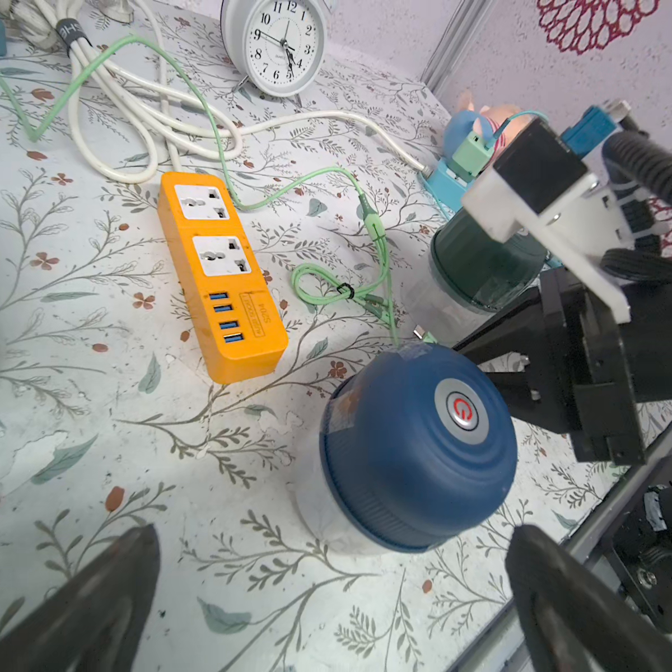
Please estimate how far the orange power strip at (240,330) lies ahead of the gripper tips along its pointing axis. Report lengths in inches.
about 5.9 inches

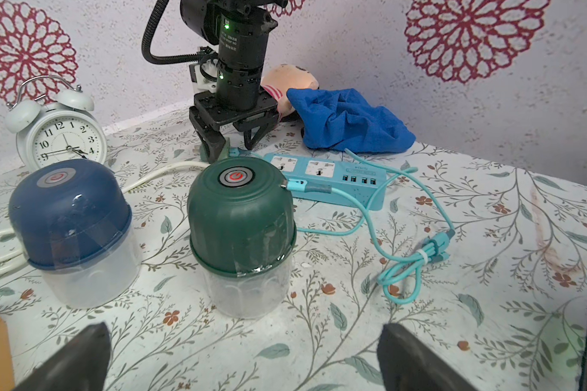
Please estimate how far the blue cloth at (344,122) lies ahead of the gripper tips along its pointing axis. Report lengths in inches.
about 14.7 inches

